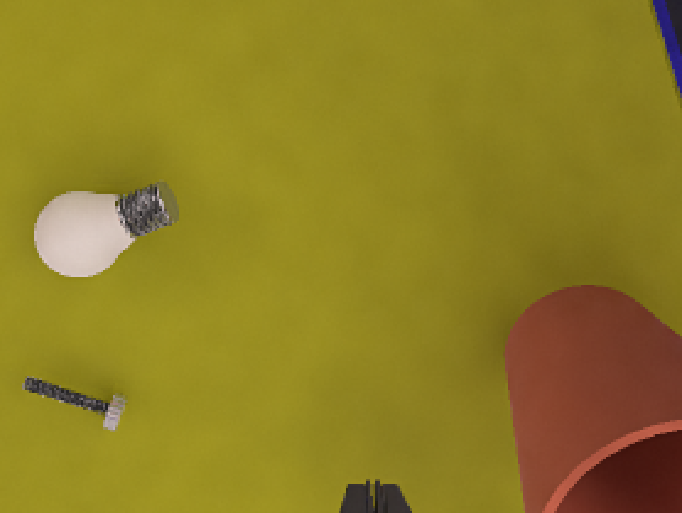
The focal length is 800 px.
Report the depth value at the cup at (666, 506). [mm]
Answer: 286 millimetres.
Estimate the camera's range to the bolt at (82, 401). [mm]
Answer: 324 millimetres.
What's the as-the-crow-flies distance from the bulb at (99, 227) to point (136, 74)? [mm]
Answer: 57 millimetres.
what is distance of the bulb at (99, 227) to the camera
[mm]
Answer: 276 millimetres.
